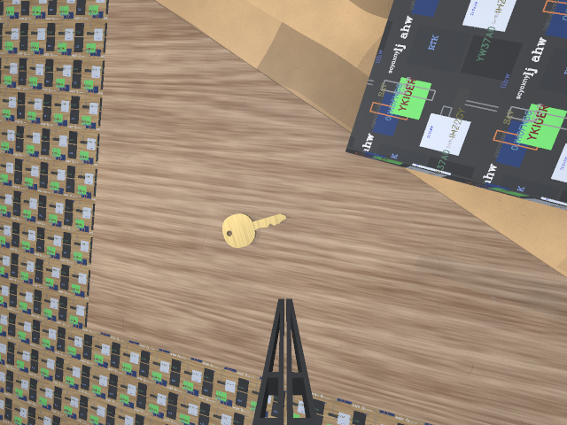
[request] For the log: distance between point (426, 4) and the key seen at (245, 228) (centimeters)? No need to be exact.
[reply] My estimate is 16 centimeters.
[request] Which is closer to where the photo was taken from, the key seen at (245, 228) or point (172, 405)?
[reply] That would be the key seen at (245, 228).
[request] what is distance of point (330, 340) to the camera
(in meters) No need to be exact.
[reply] 0.16 meters or so.
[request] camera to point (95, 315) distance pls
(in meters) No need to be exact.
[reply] That's 0.20 meters.
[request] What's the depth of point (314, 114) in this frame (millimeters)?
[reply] I'd estimate 155 millimeters.
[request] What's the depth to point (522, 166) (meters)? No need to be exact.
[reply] 0.12 meters or so.
